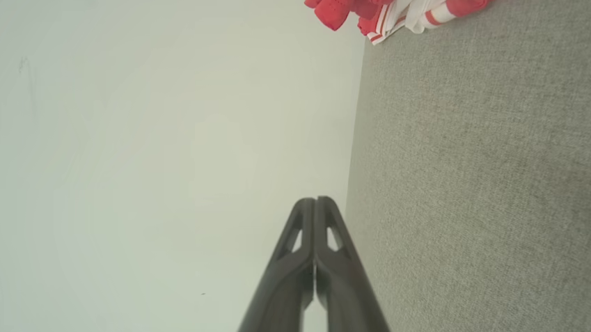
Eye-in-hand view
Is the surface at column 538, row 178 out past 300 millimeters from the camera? no
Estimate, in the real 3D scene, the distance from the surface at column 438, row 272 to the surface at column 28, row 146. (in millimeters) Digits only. 619
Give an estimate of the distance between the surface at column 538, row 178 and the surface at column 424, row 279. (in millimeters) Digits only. 104
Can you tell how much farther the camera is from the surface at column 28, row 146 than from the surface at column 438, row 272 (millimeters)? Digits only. 361
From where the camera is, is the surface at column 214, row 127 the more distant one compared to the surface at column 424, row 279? yes
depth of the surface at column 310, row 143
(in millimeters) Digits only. 586
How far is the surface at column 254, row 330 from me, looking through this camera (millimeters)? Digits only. 63
